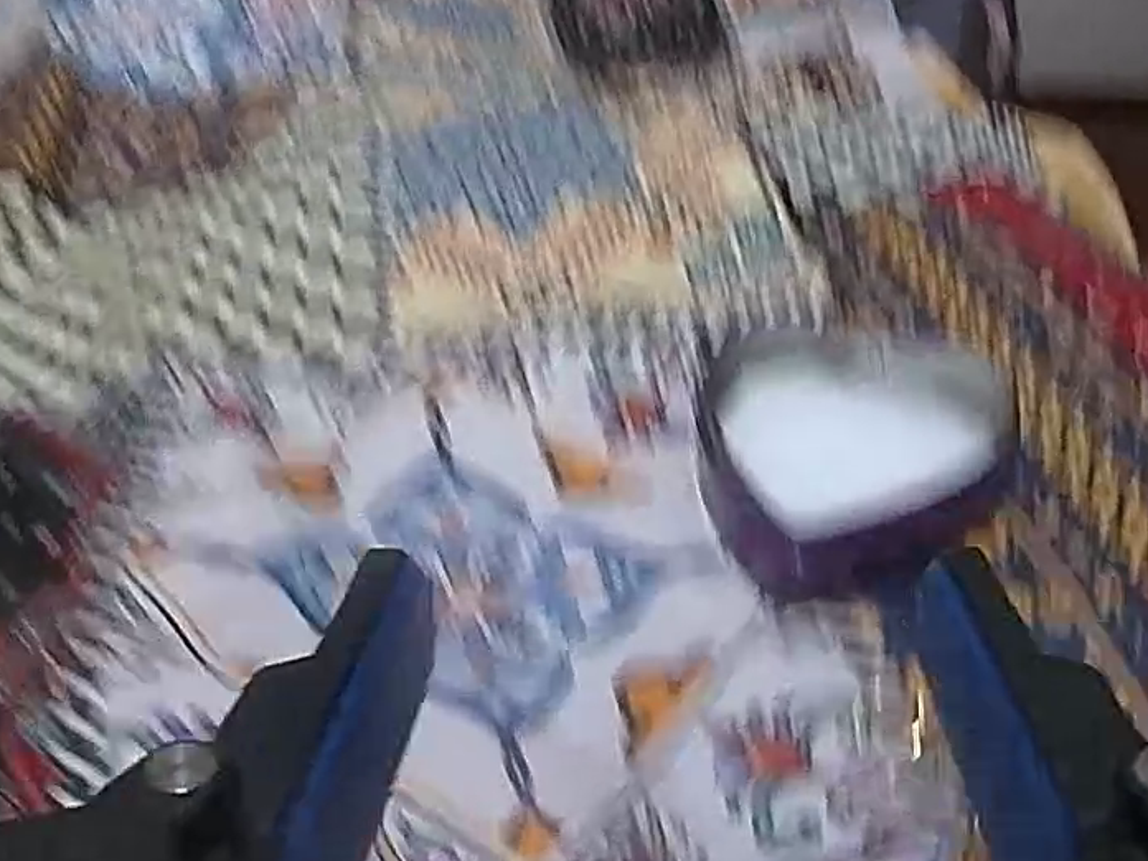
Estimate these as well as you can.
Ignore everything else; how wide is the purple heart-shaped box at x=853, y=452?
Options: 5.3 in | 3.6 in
3.6 in
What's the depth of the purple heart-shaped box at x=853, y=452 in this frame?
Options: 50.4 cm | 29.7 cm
29.7 cm
